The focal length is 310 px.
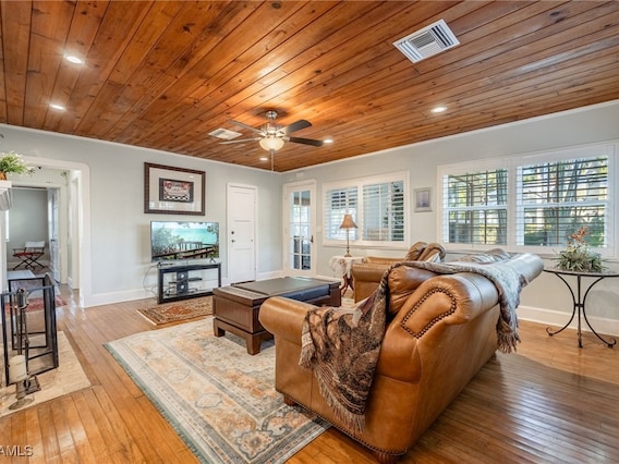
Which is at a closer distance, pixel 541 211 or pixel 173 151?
pixel 541 211

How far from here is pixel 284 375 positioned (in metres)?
1.98

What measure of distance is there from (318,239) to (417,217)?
2267 mm

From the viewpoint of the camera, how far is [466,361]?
1952 mm

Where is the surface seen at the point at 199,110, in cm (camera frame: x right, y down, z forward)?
(-126, -140, 351)

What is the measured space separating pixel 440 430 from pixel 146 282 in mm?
4918

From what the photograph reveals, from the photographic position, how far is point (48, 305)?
8.24ft

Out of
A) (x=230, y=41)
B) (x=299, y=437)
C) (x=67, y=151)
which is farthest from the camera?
(x=67, y=151)

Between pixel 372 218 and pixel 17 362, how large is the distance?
493cm

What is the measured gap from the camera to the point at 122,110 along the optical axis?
11.5ft

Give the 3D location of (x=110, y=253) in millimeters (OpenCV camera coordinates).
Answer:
(-3186, 340, 4867)

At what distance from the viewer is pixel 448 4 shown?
1885 millimetres

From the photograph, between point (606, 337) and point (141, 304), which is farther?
point (141, 304)

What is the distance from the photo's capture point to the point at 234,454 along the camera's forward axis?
63.1 inches

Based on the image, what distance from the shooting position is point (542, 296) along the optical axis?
3.88 meters

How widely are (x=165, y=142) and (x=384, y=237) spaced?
3986 mm

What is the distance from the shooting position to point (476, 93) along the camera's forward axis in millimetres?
3107

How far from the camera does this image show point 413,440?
5.08 feet

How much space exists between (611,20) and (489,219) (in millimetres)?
2657

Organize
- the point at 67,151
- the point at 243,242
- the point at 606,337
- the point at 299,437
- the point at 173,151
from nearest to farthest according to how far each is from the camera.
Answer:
the point at 299,437 → the point at 606,337 → the point at 67,151 → the point at 173,151 → the point at 243,242

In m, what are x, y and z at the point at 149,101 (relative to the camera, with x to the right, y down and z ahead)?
(-1.72, -1.40, 3.27)

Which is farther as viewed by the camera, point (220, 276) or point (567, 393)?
point (220, 276)

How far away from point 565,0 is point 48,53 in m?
3.62
